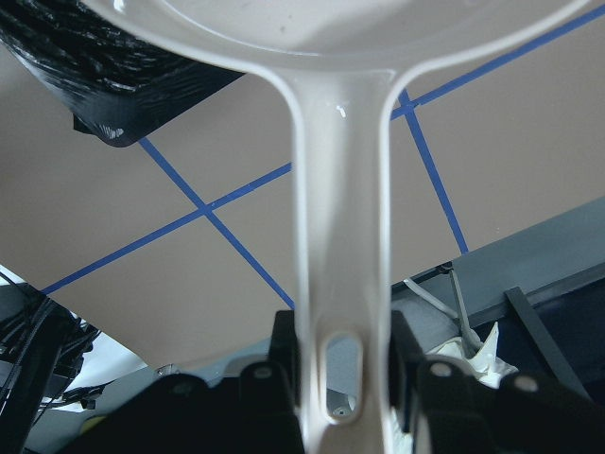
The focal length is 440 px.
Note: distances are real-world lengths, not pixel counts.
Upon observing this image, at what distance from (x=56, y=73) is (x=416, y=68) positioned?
9.16 inches

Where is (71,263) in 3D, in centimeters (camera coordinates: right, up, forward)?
(-27.2, -4.3, 50.3)

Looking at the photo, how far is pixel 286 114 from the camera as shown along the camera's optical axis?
0.421 meters

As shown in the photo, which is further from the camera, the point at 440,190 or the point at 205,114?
the point at 440,190

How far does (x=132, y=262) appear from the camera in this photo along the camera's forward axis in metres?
0.513

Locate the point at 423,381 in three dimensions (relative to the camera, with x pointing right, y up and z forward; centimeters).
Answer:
(2.7, -3.7, 10.5)

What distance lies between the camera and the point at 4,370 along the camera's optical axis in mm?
624

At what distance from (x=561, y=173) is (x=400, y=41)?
0.406 meters

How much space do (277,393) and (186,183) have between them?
38.6cm

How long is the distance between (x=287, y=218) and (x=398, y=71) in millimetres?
364

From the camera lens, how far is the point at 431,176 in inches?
19.21

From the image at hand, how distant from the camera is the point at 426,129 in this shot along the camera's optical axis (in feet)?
1.476

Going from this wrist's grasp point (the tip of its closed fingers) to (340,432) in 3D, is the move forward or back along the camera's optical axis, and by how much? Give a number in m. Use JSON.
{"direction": "back", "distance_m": 0.019}

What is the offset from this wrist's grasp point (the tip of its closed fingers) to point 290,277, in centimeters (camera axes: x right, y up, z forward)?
(-3.6, -2.7, 40.3)

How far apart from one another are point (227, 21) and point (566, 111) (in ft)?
1.336

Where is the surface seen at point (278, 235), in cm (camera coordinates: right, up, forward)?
(-3.7, -1.1, 51.4)

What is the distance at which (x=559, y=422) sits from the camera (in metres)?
0.091

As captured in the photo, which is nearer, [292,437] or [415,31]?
[292,437]

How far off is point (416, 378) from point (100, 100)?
26.4cm

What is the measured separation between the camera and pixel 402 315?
151mm

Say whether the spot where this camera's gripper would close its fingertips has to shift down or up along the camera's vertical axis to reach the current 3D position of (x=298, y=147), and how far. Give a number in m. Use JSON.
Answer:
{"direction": "up", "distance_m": 0.064}

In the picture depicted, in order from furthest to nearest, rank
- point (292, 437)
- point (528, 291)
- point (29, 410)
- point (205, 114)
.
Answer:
point (528, 291) > point (29, 410) > point (205, 114) > point (292, 437)

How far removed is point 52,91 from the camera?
0.906ft

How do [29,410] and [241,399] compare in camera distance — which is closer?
[241,399]

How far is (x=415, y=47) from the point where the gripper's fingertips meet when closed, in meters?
0.124

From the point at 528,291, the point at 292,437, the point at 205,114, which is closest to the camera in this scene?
the point at 292,437

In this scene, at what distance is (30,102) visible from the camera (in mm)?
383
